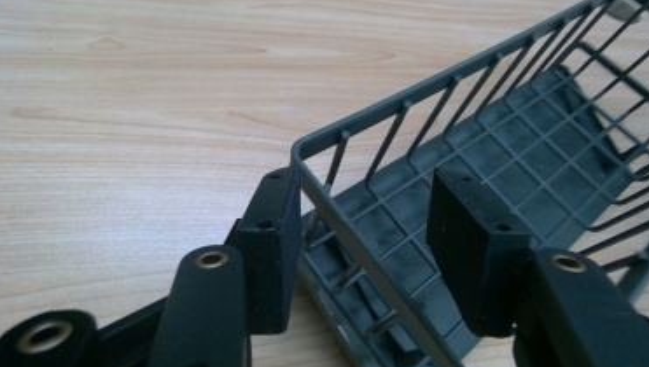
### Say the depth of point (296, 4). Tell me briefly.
Measured from the camera, point (296, 4) is 30.1 centimeters away.

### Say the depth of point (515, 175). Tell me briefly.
Measured from the camera, point (515, 175) is 21.2 centimeters away.

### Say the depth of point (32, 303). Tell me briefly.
Measured from the camera, point (32, 303) is 16.9 centimeters away.

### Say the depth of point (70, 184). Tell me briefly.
Measured from the camera, point (70, 184) is 19.7 centimeters away.

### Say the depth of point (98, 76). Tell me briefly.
Measured from the camera, point (98, 76) is 23.3 centimeters away.

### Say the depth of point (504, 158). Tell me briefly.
Measured from the camera, point (504, 158) is 21.8 centimeters away.

